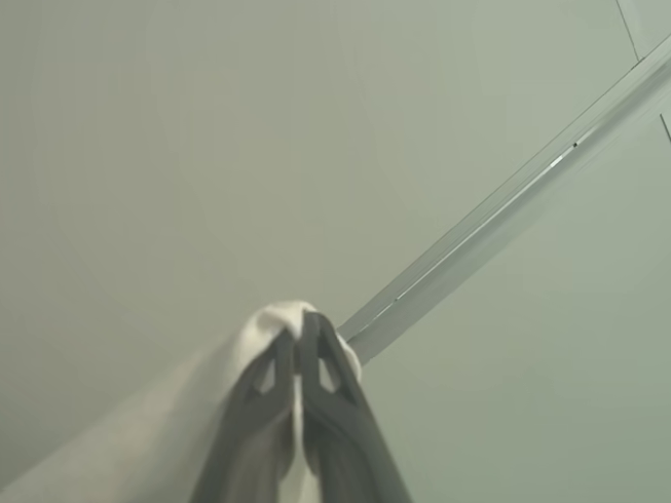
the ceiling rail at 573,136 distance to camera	24 in
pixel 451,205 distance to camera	25 in
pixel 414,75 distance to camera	22 in
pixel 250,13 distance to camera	19 in
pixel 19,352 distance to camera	21 in
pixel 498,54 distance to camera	22 in
